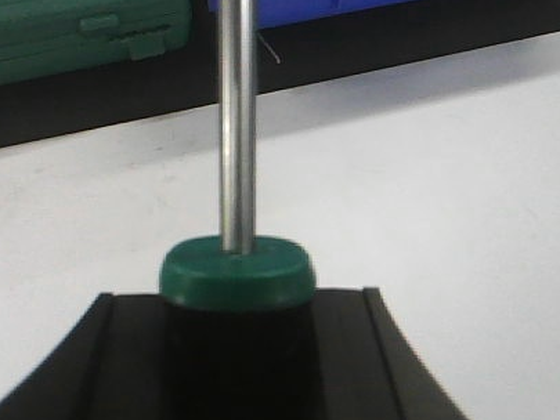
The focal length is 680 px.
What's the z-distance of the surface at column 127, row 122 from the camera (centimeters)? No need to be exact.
About 69 cm.
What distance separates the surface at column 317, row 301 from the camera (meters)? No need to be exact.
Around 0.11 m.
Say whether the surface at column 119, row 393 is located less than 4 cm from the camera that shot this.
No
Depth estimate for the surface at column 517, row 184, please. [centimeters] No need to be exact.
It's 69 cm away.
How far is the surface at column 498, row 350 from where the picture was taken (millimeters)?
I'd estimate 572 mm.
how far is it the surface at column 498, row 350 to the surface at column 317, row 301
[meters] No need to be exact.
Just about 0.51 m.
